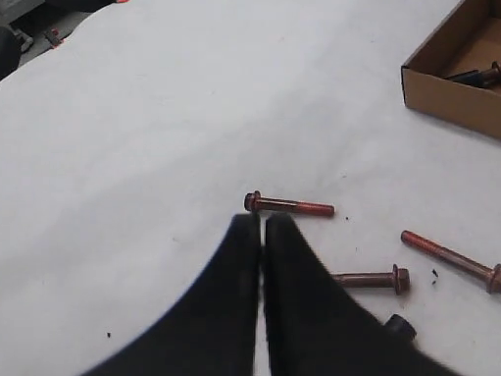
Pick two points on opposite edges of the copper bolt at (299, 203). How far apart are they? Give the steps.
Physical span ≈ 7.2 cm
Opposite edges: (244, 200), (332, 206)
Apparent span = sqrt((332 - 244)^2 + (206 - 200)^2) = 88 px
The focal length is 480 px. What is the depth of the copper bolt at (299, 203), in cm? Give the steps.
Depth = focal length * physical span / apparent span = 480 * 7.2 / 88 = 39.3 cm
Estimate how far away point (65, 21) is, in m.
2.308
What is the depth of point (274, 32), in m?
0.575
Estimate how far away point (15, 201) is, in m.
0.493
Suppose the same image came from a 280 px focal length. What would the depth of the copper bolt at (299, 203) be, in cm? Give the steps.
Depth = focal length * physical span / apparent span = 280 * 7.2 / 88 = 22.9 cm
